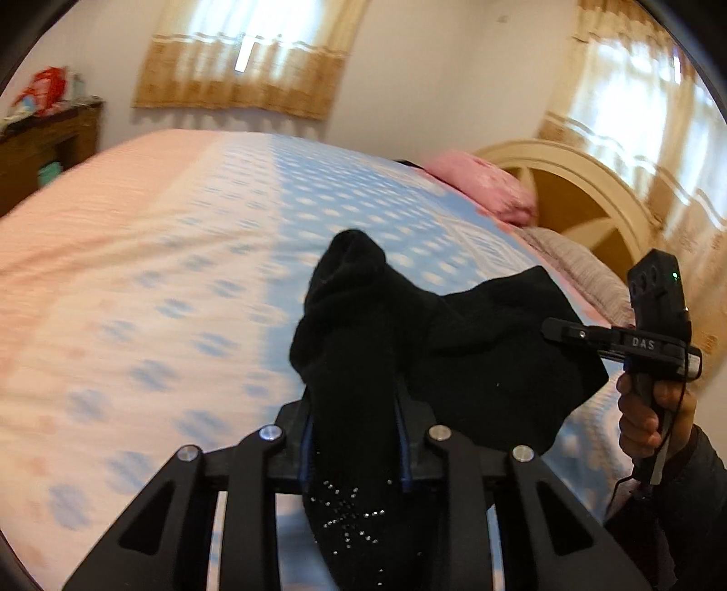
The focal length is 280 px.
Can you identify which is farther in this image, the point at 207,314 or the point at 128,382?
the point at 207,314

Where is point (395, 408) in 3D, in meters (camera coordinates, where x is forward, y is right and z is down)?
(0.099, 0.015, 0.037)

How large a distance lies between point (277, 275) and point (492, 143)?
1.864m

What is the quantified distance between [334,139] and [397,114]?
1.876 feet

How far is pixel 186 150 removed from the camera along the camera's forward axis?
24.16 inches

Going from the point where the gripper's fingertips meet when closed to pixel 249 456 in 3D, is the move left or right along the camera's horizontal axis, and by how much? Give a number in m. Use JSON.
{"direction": "left", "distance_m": 0.029}

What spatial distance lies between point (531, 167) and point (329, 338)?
166.7cm

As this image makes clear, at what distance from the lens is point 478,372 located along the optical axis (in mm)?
147

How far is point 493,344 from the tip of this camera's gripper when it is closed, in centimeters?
9.6

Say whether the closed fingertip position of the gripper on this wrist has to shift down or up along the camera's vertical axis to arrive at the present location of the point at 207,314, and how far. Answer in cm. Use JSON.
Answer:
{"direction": "up", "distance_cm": 3.1}

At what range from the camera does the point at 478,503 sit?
0.050 m

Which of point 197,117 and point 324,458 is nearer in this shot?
point 324,458

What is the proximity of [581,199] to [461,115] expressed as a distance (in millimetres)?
1274

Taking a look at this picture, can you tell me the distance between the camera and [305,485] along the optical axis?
67 millimetres

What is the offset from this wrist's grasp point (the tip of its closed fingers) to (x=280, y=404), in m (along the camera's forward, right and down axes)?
(0.051, -0.052, 0.031)

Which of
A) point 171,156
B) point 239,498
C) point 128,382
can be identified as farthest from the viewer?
point 171,156

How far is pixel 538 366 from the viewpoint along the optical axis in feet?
0.512

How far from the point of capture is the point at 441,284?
0.394 meters

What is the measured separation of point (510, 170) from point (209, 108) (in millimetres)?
2071

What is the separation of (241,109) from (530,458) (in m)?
2.306

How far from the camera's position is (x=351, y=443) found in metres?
0.094

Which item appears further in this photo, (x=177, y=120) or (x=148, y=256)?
(x=177, y=120)

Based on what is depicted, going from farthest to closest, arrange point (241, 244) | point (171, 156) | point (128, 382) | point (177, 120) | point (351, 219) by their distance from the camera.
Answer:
point (177, 120) → point (171, 156) → point (351, 219) → point (241, 244) → point (128, 382)

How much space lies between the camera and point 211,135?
89.8 centimetres

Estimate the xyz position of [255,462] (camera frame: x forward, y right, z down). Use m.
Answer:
(0.063, -0.027, 0.041)

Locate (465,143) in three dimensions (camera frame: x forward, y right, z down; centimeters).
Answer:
(167.3, 82.0, -123.8)

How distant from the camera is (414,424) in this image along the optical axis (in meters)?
0.085
